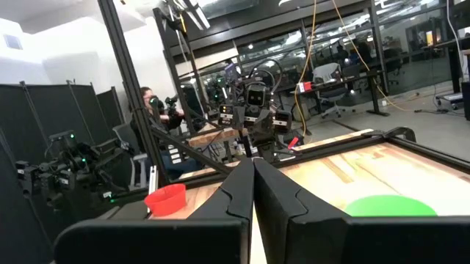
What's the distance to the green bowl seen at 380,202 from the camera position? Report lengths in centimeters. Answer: Around 38.5 cm
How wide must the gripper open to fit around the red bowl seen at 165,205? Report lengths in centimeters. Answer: Around 10.1 cm
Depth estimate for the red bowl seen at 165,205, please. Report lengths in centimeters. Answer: Around 63.5 cm
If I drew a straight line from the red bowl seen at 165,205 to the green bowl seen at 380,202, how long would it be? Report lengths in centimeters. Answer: Around 49.5 cm
